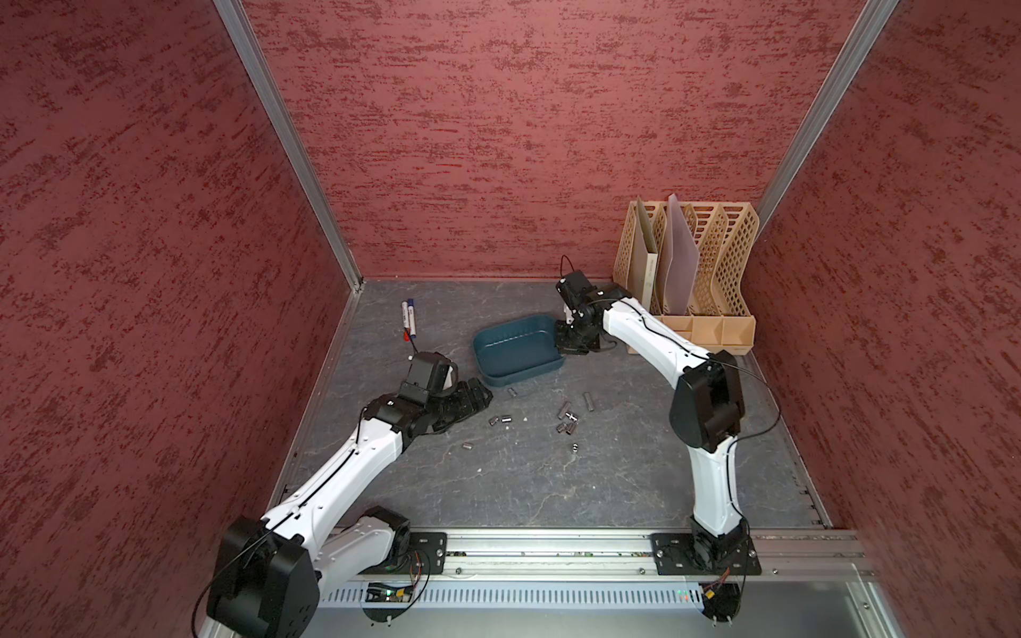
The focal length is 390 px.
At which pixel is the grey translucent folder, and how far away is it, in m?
(679, 271), 1.050 m
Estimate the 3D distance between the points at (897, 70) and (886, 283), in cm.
38.3
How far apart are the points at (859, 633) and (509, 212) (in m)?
1.14
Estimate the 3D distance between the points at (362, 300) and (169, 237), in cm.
60.9
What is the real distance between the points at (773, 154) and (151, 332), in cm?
130.4
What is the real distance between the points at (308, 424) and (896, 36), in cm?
147.4
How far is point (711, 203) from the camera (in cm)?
104.6
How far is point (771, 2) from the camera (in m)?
0.72
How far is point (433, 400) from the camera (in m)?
0.67
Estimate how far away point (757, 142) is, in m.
0.93
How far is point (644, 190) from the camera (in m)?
1.02
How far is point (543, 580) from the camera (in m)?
0.73
